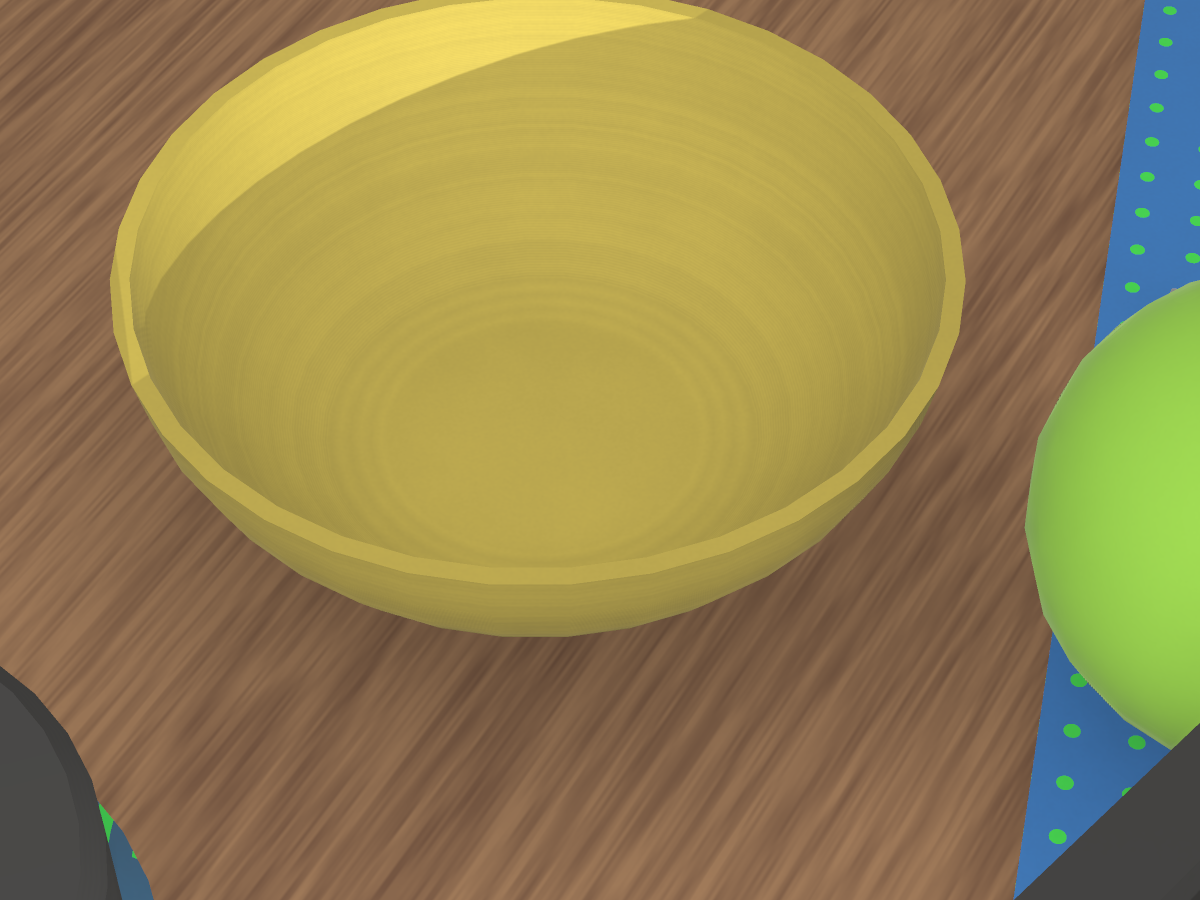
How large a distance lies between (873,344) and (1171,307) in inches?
2.48

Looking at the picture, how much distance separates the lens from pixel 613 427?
446 mm

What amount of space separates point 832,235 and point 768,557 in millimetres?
83

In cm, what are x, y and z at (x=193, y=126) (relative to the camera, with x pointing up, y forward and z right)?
(5.2, 43.5, -6.6)

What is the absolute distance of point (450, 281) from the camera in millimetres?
466

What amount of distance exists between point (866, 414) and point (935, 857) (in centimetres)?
7.3

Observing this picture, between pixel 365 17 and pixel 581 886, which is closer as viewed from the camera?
pixel 581 886

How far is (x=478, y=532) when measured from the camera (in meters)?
0.43

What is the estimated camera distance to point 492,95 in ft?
1.53

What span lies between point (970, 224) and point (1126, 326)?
100mm

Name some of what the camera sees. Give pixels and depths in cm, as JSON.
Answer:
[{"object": "bowl", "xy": [538, 307], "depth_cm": 46.4}]

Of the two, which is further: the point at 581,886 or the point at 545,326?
the point at 545,326

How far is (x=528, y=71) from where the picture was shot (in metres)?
0.46

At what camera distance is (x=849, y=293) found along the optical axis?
0.44 m

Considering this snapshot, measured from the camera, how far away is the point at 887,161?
436 mm

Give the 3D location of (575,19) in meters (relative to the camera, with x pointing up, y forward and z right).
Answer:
(0.074, 0.459, -0.004)

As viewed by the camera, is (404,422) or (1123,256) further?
(1123,256)

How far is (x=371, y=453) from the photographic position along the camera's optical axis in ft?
1.45
